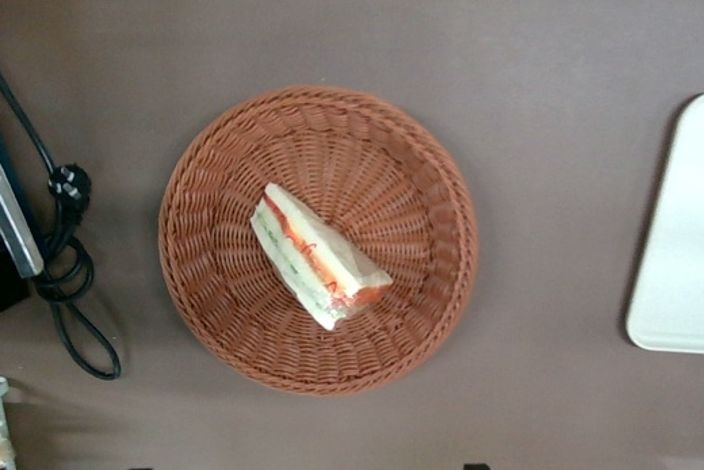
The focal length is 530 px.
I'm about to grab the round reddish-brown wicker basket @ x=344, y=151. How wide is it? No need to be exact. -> about 11 inches
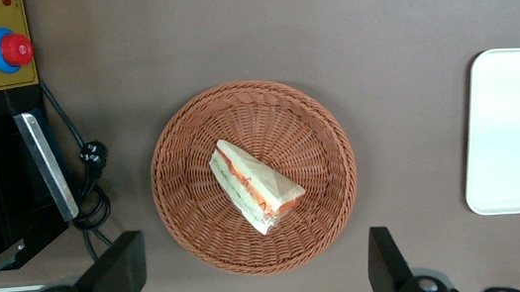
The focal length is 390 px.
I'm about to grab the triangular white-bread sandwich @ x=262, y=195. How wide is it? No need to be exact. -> about 3 inches
